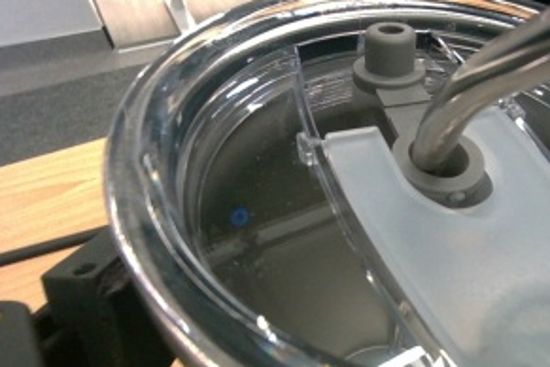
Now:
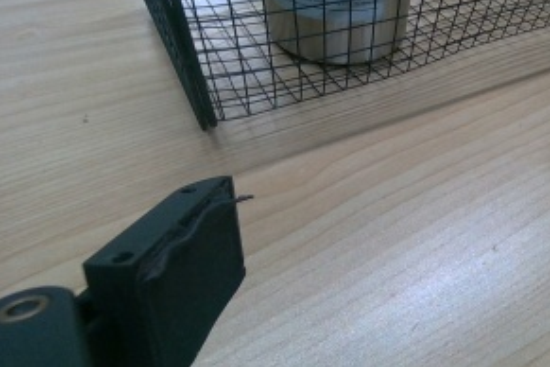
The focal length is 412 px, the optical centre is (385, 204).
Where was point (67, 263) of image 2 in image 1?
out of view
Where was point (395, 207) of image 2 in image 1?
out of view
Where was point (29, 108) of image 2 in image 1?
out of view
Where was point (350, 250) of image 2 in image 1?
out of view
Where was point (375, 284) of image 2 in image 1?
out of view
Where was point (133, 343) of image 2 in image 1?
on the gripper
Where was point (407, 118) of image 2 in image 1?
out of view
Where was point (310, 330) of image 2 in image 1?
out of view
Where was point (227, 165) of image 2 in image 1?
out of view
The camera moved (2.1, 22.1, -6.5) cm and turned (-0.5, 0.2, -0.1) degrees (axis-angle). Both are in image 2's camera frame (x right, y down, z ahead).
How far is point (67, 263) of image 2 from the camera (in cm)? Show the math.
Same point in image 1: out of view, so can't triangulate
Depth by eye ~ 15.4 cm
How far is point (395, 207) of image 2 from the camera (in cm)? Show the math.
Same point in image 1: out of view, so can't triangulate
Depth by eye ~ 18.4 cm
